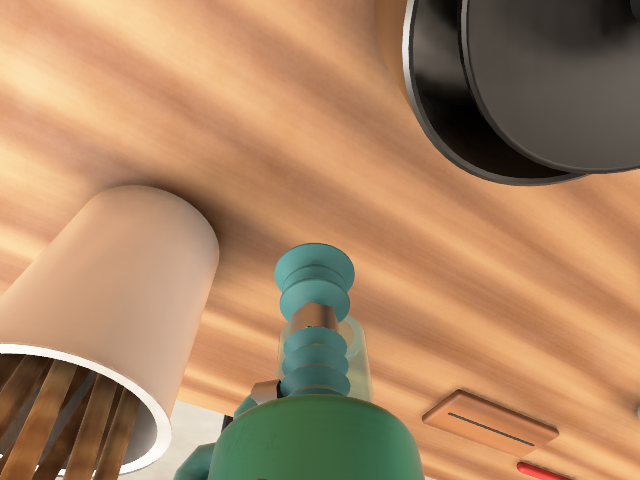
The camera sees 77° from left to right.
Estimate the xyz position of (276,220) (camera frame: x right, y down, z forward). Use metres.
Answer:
(-0.027, -0.012, 0.247)

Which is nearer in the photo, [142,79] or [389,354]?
[142,79]

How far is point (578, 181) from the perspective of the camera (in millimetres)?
235

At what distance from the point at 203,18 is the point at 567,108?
0.16m

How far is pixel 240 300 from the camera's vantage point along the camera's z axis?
28.5 cm

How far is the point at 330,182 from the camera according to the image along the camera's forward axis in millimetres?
232

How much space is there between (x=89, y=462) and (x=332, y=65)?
0.630 ft

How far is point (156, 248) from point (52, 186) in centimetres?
9.1

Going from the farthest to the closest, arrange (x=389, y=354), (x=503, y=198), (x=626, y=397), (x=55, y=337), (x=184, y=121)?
(x=626, y=397) → (x=389, y=354) → (x=503, y=198) → (x=184, y=121) → (x=55, y=337)

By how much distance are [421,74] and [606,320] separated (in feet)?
0.80

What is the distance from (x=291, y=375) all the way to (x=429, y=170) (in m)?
0.17

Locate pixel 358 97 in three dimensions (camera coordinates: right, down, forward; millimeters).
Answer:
(20, -73, 205)

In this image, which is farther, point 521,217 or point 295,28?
point 521,217

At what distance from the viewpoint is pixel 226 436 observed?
0.07 m

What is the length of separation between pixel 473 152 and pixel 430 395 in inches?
10.61

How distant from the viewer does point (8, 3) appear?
0.587 feet

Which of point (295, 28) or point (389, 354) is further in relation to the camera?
point (389, 354)

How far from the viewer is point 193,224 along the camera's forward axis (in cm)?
22.7

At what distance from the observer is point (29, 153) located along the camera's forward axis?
220 millimetres

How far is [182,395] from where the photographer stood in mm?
349

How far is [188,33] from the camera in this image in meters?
0.19

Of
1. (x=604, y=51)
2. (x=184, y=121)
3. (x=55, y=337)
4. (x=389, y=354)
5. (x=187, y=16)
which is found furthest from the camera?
(x=389, y=354)

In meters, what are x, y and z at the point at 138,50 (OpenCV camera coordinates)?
(-0.087, -0.090, 0.191)
